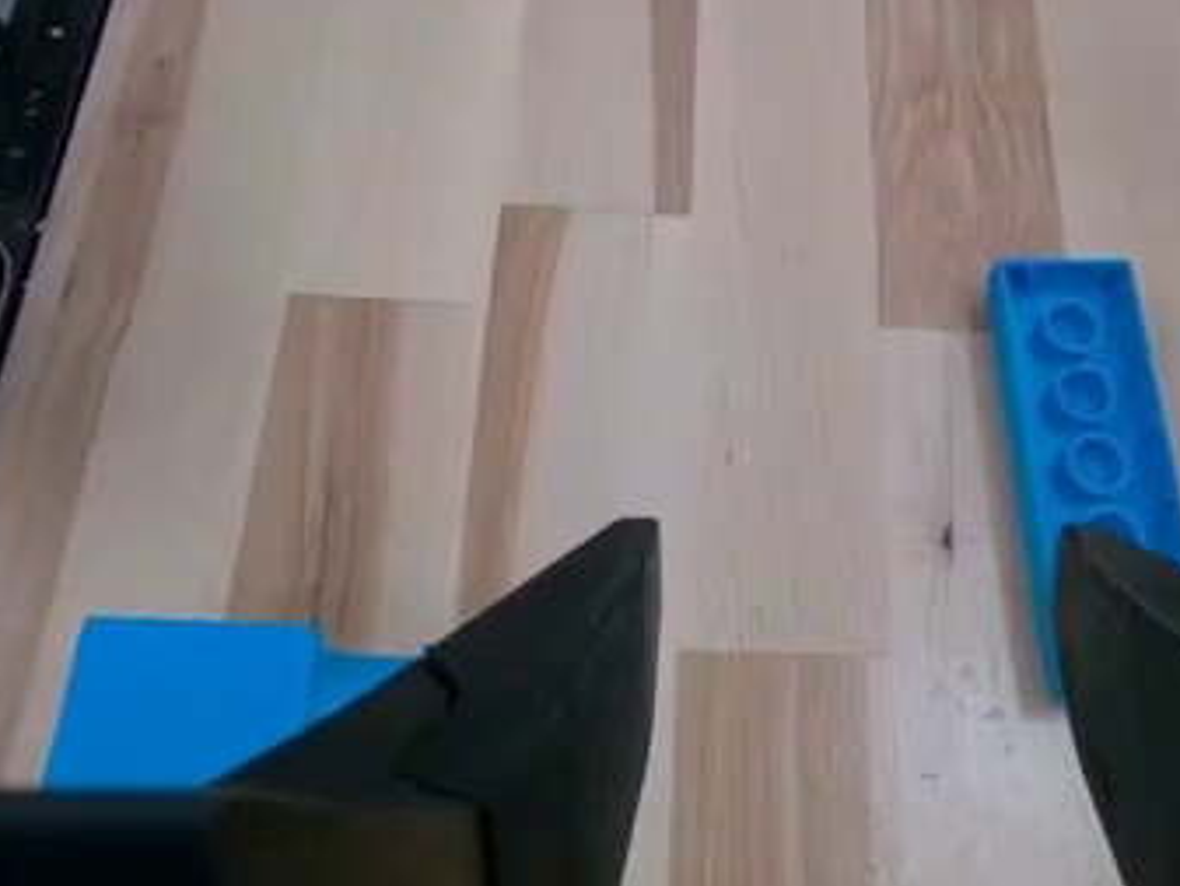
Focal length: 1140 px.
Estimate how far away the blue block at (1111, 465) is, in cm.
25.3
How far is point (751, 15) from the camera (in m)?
0.294
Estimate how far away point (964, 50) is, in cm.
29.7
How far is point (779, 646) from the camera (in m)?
0.228
